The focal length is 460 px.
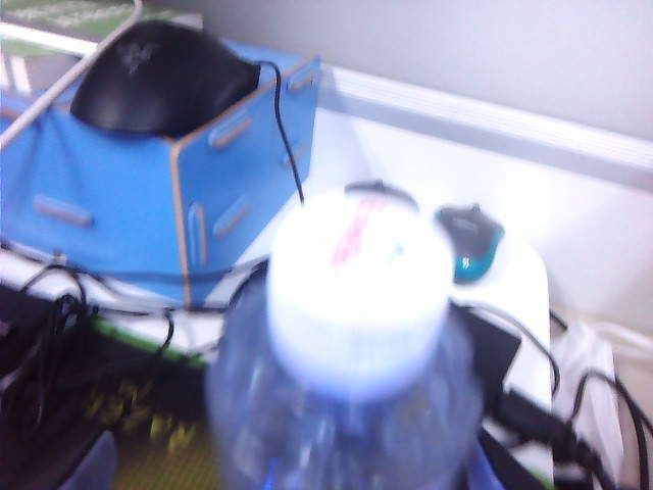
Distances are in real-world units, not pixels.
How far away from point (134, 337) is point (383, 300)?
247 millimetres

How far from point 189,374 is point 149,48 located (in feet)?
0.584

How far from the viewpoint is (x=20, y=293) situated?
27.5cm

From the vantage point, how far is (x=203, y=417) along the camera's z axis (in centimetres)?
24.7

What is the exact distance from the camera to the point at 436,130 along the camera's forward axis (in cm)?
39.3

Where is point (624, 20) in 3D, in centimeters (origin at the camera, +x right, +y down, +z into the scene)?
(20.4, -15.5, 32.2)

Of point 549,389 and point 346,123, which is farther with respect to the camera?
point 346,123

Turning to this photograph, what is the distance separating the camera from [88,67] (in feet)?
0.811

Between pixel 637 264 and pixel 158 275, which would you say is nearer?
pixel 158 275

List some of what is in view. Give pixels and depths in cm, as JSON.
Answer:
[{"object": "white cap", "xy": [359, 287], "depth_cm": 7.4}]

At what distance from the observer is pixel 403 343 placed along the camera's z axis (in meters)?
0.078

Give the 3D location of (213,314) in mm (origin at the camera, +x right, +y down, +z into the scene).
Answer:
(-76, 46, 296)

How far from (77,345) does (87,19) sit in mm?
232

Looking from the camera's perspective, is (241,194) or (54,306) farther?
(241,194)

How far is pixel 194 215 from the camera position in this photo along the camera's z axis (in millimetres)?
263

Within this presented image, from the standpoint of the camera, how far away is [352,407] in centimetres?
8.5

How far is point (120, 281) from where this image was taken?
30.6cm

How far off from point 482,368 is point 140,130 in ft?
0.715
